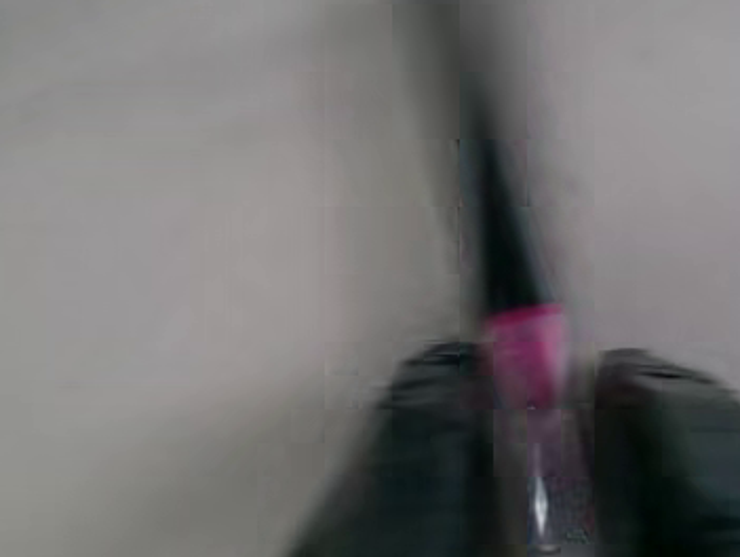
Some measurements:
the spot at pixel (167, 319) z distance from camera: 10.5 centimeters.
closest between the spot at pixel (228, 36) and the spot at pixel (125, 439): The spot at pixel (125, 439).
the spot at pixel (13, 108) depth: 12.5 centimeters.
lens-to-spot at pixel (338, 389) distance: 9.8 centimeters.
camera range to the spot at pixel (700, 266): 10.1 centimeters.
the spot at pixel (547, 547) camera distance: 8.4 centimeters.
